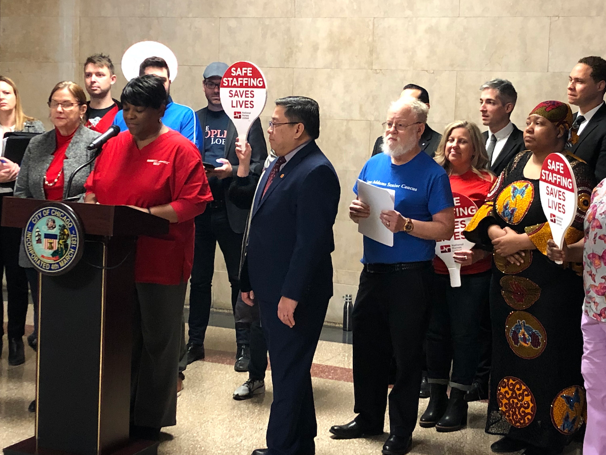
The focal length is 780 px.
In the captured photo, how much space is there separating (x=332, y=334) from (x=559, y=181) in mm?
3155

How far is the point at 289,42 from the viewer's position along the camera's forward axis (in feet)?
20.6

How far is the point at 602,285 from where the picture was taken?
2994 mm

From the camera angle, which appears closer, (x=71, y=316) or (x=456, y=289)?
(x=71, y=316)

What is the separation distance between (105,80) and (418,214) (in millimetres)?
2161

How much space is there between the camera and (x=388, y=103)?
19.7ft

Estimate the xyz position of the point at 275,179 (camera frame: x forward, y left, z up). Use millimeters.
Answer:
(3267, 114, 198)

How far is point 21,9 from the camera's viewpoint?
278 inches

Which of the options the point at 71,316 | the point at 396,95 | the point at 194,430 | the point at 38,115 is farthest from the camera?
the point at 38,115

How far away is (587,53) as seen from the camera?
5401mm

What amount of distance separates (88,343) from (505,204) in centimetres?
188

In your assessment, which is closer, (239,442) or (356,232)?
(239,442)

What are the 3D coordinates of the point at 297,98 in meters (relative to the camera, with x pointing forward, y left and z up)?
(3.29, 0.02, 0.54)

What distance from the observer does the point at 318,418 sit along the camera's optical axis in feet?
13.3

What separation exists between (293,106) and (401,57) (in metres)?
2.91

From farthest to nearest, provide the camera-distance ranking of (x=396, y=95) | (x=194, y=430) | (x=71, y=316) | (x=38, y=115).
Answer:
(x=38, y=115), (x=396, y=95), (x=194, y=430), (x=71, y=316)

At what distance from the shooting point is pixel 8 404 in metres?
4.14

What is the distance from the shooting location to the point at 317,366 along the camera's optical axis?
502 centimetres

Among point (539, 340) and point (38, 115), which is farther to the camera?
point (38, 115)

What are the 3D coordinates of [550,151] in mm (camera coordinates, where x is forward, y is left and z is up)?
(3387, -1079, 333)

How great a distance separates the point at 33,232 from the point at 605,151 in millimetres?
2480

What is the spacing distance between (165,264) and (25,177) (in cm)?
99

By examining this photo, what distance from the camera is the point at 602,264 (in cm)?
299
